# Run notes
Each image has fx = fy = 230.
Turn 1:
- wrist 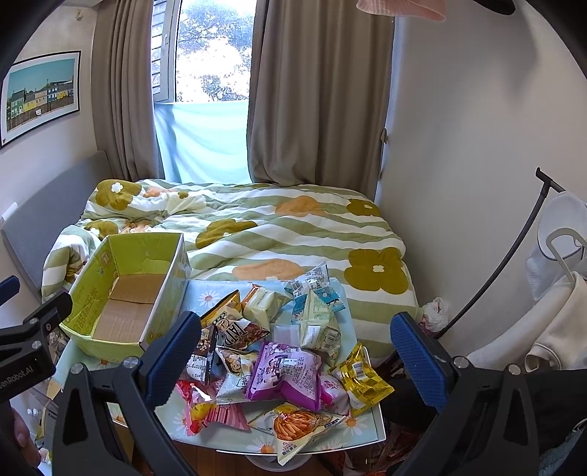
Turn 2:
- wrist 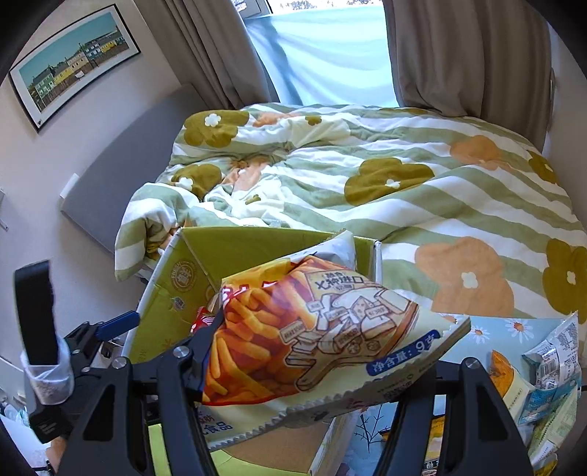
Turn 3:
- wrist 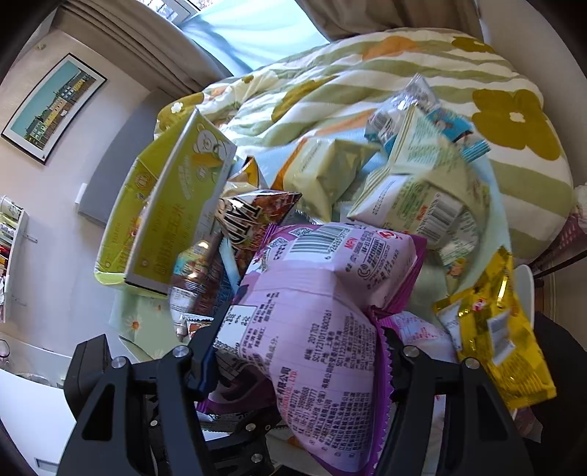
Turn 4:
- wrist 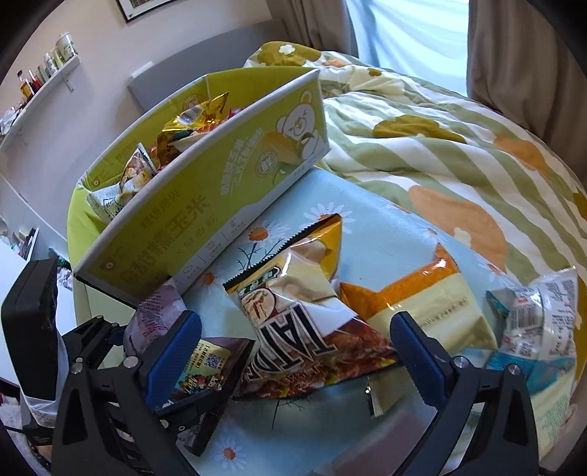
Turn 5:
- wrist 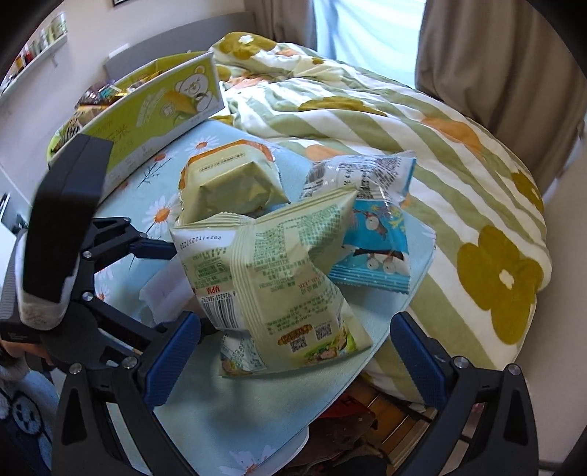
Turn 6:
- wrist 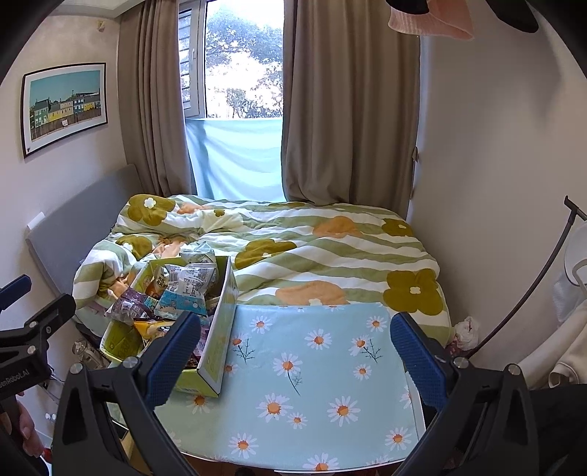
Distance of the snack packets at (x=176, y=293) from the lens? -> 38.4 cm
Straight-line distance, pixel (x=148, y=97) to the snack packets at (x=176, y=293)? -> 153.2 cm
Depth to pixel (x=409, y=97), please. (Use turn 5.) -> 64.1 cm
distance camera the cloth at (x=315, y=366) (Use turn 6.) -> 43.1 cm
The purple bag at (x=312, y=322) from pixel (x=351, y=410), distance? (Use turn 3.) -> 3.7 cm
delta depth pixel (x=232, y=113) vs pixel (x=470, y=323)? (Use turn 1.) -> 70.5 cm
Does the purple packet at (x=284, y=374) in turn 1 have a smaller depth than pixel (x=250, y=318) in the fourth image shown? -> no
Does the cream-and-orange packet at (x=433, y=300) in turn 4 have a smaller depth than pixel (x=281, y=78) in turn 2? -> yes
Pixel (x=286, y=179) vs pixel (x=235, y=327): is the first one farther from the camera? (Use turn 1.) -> yes
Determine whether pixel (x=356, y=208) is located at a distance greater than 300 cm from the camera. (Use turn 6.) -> no
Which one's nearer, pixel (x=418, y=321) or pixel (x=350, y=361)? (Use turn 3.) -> pixel (x=350, y=361)
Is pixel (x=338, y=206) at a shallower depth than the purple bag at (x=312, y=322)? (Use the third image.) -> no
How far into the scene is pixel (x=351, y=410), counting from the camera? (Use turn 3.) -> 6.2 cm
